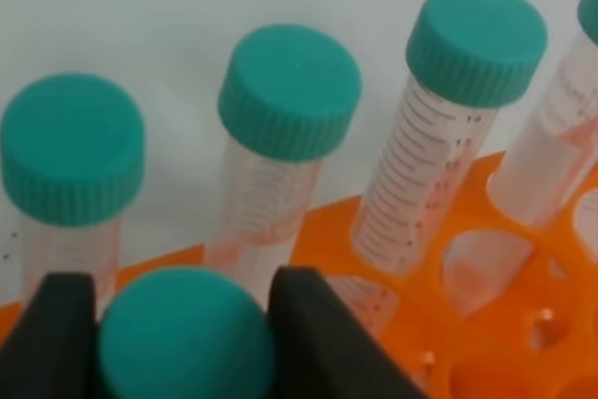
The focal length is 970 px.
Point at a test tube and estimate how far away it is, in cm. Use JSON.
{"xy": [185, 364], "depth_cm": 10.5}
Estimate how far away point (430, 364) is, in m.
0.186
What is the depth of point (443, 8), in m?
0.147
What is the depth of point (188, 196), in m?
0.278
